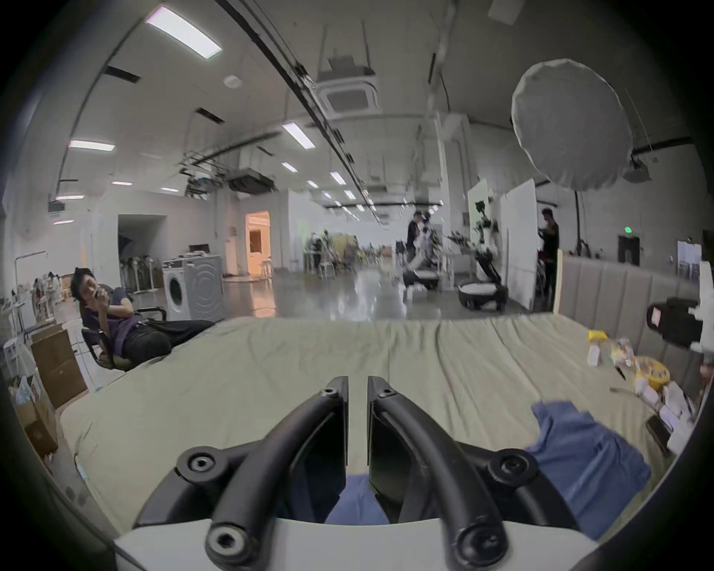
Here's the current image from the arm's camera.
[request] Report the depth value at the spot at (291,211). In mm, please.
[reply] Roughly 6543 mm from the viewpoint.
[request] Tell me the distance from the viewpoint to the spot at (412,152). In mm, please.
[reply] Around 6321 mm.
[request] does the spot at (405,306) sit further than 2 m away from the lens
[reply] Yes.
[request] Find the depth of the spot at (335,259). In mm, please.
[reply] Maybe 6355 mm.
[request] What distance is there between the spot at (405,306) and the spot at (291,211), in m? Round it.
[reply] I get 5.25 m.
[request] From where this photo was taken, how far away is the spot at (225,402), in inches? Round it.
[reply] Maybe 17 in.
